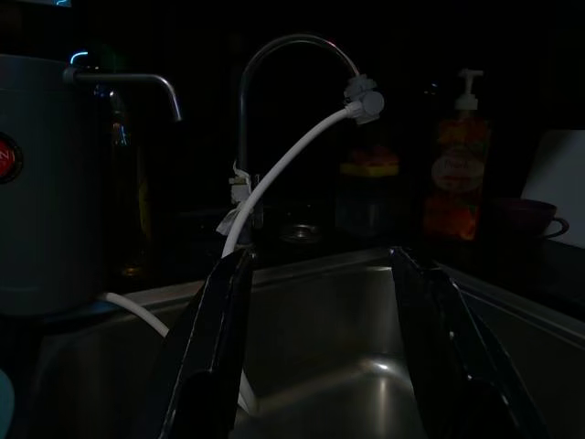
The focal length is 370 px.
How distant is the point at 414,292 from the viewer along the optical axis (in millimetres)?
88

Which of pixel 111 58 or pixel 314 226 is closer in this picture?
pixel 111 58

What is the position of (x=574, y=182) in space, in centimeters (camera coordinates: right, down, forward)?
(48.5, -6.2, 62.9)

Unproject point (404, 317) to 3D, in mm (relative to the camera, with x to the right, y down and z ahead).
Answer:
(28, 25, 94)

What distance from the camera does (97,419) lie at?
15.56 inches

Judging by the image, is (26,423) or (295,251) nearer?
(26,423)

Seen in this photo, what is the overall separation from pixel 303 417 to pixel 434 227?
372 millimetres

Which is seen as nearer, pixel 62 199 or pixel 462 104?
pixel 62 199

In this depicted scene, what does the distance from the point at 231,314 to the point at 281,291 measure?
458mm

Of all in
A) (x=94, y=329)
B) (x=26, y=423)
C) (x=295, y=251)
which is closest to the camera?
(x=26, y=423)

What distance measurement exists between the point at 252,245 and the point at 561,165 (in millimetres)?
559

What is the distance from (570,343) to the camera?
0.407 metres

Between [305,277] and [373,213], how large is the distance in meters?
0.177

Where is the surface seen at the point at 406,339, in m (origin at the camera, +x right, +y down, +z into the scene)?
(0.028, 0.030, 0.091)

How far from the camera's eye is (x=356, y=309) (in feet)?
1.939

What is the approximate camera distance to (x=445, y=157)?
2.003 feet

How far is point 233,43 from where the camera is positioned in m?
0.535

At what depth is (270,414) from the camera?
1.718ft

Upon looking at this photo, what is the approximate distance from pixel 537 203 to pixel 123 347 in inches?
26.85

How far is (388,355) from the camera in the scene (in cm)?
59.7

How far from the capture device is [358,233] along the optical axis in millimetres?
649

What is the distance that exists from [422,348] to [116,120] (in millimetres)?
436

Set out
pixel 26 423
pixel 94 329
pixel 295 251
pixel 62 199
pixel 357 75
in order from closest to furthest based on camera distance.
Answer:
pixel 26 423, pixel 62 199, pixel 94 329, pixel 357 75, pixel 295 251
